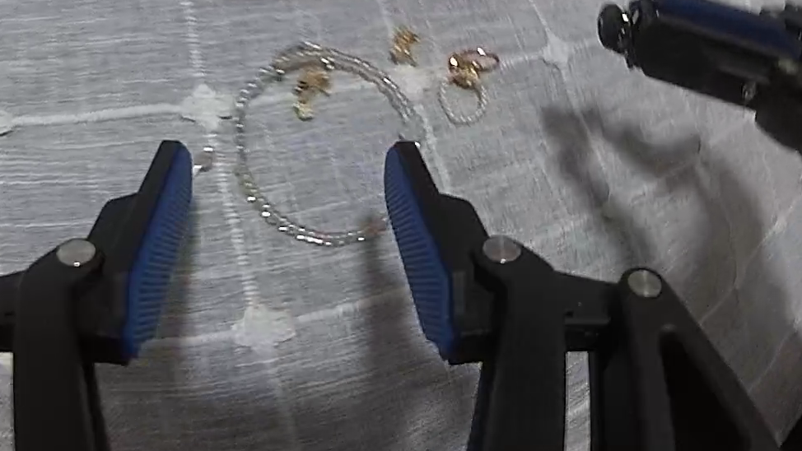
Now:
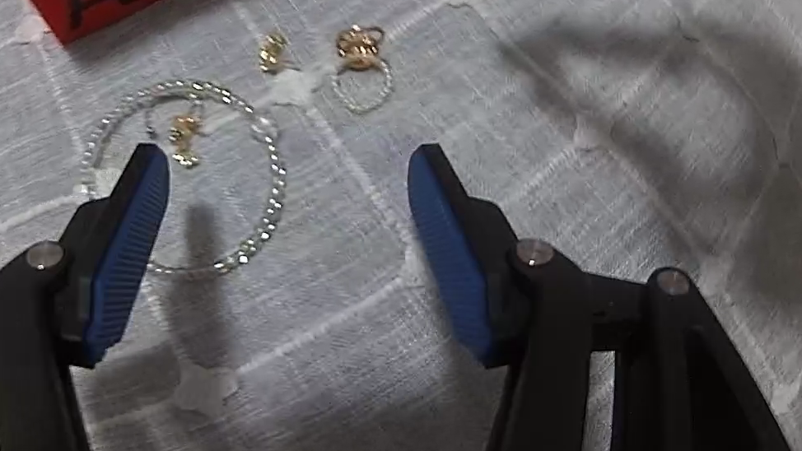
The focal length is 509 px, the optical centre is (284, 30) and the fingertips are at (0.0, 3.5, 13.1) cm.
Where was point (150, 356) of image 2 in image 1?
[220, 286]
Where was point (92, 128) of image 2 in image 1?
[215, 50]
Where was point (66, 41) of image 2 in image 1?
out of view
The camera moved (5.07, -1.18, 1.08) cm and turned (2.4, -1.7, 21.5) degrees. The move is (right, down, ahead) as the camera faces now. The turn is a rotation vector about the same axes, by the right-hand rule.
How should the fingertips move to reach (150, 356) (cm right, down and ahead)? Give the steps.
Same point in image 1: (220, 286)
Lens distortion: too large to triangulate
Depth: about 11.5 cm
Right of the camera: about -3.7 cm
Down from the camera: about 9.0 cm
From the fingertips = (right, down, depth) - fingertips = (-3.7, 9.0, 11.5) - (0.0, 3.5, 13.1) = (-3.7, 5.5, -1.6) cm
Would the fingertips close on that exact spot? no
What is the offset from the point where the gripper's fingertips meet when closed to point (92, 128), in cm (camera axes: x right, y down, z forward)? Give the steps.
Same point in image 1: (215, 50)
Lens distortion: too large to triangulate
Depth: about 15.6 cm
Right of the camera: about -6.3 cm
Down from the camera: about 3.2 cm
From the fingertips = (right, down, depth) - fingertips = (-6.3, 3.2, 15.6) - (0.0, 3.5, 13.1) = (-6.3, -0.3, 2.5) cm
Would the fingertips close on that exact spot? no
